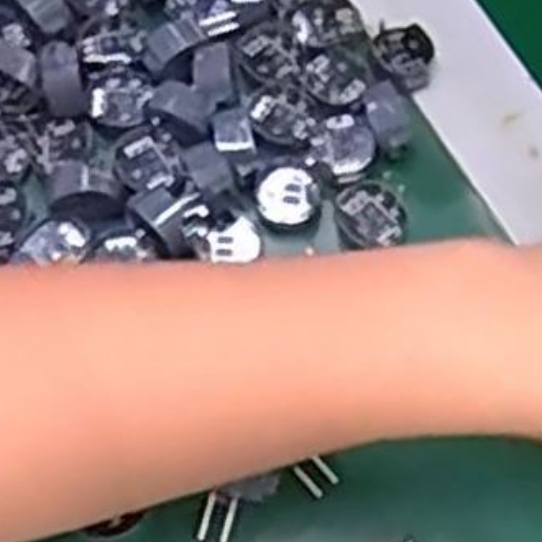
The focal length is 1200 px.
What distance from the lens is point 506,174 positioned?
48.2 cm

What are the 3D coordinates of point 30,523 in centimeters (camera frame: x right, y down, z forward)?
(-7.0, 7.4, 36.0)

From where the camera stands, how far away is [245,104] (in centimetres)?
47.8

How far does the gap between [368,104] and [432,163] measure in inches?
1.38

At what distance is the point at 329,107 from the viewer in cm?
48.0

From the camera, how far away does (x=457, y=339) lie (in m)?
0.32

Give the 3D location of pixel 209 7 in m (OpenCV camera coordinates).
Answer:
(-0.025, -0.108, 0.497)

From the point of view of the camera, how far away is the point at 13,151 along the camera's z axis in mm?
479

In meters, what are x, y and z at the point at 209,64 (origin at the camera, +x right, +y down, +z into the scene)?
(-0.024, -0.082, 0.481)

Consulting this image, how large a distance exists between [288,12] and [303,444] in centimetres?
21.8

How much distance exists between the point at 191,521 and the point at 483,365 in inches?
5.87

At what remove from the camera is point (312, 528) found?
425mm

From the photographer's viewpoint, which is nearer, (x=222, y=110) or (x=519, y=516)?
(x=519, y=516)

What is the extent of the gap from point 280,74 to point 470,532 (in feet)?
0.65

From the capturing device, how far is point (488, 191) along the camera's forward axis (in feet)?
1.58

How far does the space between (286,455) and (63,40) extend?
21.2 centimetres

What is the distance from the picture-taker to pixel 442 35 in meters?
0.49

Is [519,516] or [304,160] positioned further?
[304,160]

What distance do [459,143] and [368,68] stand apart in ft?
0.16

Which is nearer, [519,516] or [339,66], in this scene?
[519,516]

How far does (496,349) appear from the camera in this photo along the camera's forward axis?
321 millimetres
